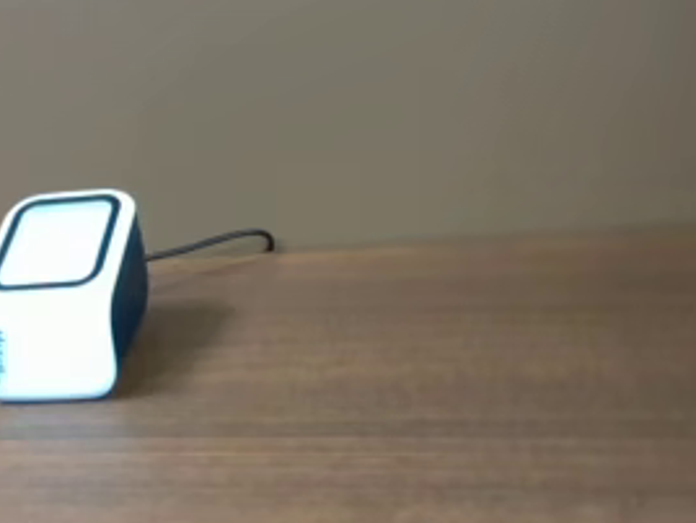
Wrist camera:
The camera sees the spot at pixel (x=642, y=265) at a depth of 22.1 in.
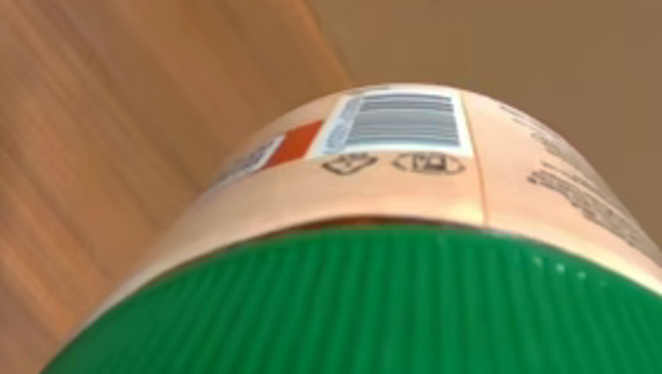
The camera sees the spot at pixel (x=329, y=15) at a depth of 28.3 in.
